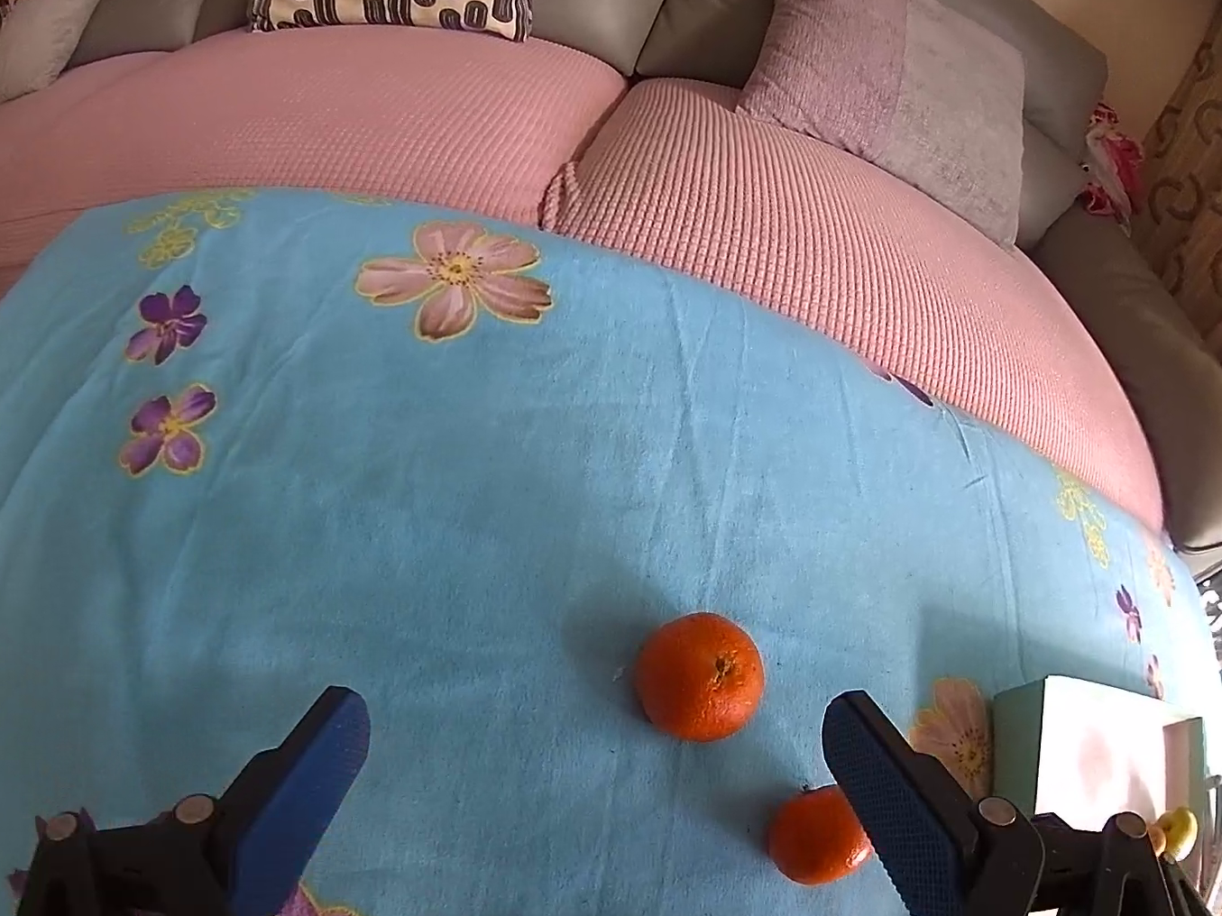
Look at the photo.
**is the orange @ (701, 669) narrow enough for a gripper opening of 2.1 inches?**
yep

**The blue floral cloth @ (255, 450) is the destination. Which way should the orange @ (701, 669) be pushed: left or right?**
left

**quick one: in the image, would the orange @ (701, 669) go down or up to get to the blue floral cloth @ (255, 450)?**
up

